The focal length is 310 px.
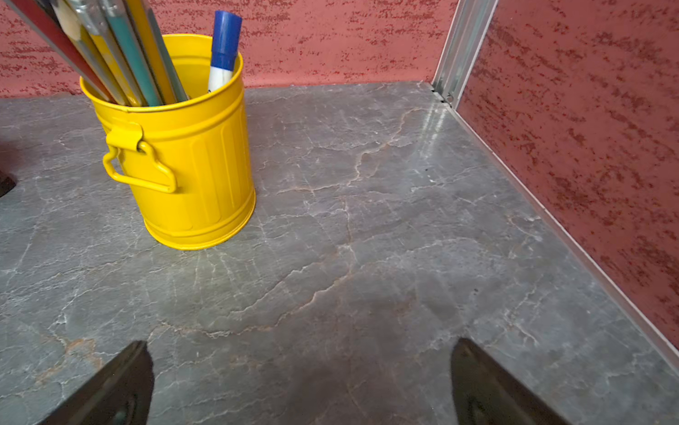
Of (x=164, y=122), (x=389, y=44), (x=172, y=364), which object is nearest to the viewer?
(x=164, y=122)

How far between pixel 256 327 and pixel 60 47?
0.167 metres

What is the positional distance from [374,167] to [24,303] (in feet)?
0.945

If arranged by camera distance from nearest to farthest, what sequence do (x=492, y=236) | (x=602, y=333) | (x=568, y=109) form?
(x=602, y=333), (x=492, y=236), (x=568, y=109)

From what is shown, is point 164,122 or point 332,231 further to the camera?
point 332,231

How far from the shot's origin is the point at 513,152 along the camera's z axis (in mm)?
411

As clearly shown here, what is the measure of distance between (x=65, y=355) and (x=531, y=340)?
282mm

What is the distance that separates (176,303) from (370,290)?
0.430ft

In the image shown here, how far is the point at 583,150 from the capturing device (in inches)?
13.04

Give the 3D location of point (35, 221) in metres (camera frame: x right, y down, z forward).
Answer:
(-0.242, 0.008, 0.215)

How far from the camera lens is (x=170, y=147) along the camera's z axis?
0.155m

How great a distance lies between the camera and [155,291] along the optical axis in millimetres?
198

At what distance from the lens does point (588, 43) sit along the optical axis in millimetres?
311

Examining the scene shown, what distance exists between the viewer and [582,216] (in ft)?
1.126

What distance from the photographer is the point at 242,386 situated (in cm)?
17.4

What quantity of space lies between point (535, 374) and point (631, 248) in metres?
0.179

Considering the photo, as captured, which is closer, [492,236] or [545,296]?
[545,296]

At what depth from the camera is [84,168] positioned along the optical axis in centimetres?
25.7

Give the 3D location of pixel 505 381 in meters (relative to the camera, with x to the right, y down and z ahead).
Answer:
(0.038, 0.037, 0.083)

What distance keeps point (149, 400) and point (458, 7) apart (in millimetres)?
503

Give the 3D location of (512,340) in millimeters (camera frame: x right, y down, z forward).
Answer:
(106, 73, 217)

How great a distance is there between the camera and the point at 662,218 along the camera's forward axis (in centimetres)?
28.4
